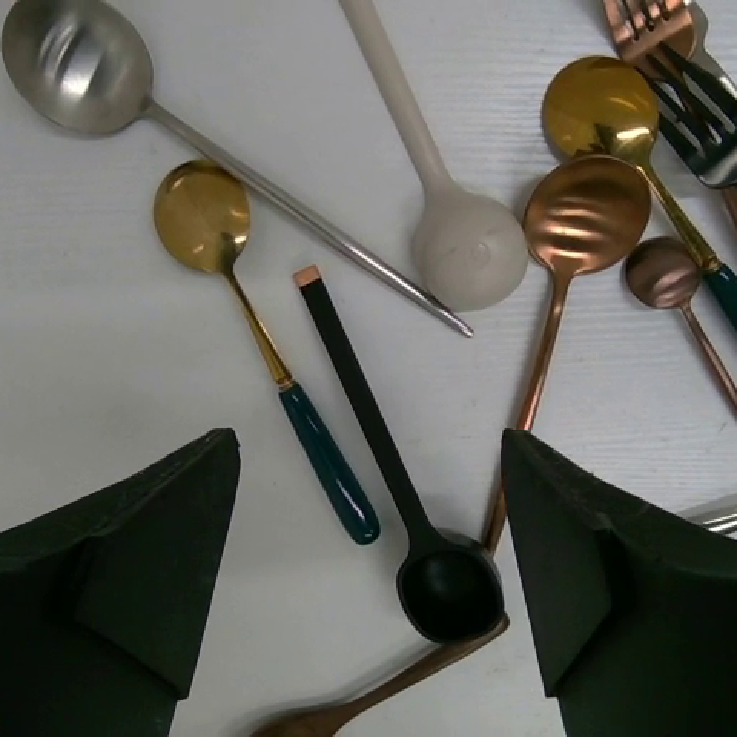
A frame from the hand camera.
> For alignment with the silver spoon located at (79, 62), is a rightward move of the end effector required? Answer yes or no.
no
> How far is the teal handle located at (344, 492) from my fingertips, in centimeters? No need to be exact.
13 centimeters
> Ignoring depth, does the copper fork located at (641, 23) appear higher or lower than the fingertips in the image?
higher
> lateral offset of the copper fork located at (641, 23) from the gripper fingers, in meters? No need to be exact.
right 0.10 meters
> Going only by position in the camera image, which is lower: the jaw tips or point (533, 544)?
point (533, 544)
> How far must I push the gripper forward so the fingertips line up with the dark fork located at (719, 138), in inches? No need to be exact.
5 inches
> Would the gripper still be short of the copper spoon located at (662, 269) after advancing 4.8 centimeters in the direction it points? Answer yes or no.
yes
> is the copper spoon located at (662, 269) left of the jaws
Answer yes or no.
no
